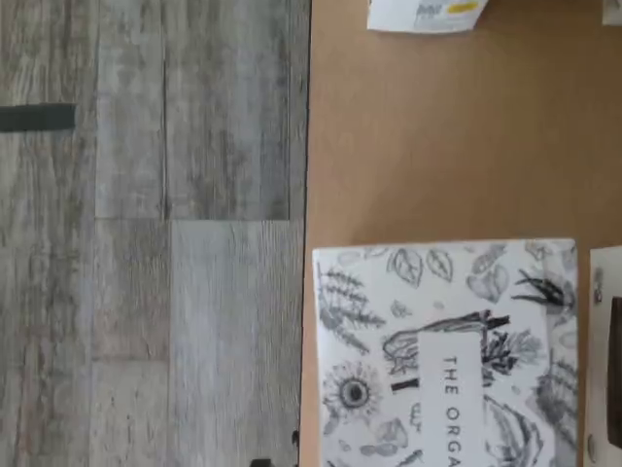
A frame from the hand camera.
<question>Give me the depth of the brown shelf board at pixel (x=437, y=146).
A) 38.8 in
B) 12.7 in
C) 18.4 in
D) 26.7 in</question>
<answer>B</answer>
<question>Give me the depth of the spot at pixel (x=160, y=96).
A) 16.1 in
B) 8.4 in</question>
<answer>A</answer>
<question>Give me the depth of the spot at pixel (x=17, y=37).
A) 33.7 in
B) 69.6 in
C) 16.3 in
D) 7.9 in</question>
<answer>C</answer>
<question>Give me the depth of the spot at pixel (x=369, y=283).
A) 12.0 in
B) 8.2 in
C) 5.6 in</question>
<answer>C</answer>
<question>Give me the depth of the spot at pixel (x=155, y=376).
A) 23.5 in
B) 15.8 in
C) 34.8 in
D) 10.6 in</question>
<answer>B</answer>
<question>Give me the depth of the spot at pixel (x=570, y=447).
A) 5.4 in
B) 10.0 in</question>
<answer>A</answer>
